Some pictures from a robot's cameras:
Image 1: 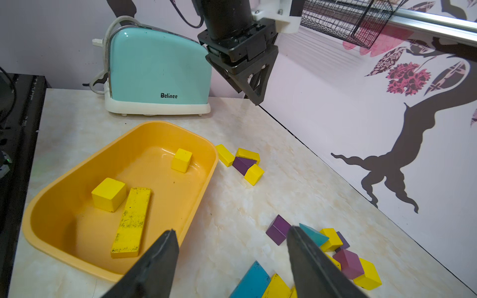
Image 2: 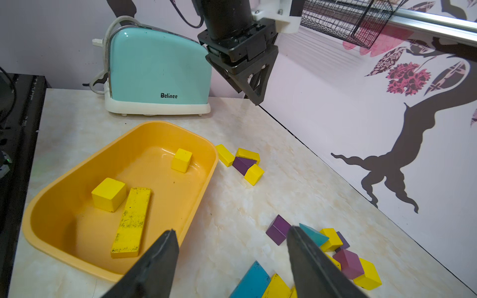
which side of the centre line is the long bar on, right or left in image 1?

left

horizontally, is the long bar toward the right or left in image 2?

left

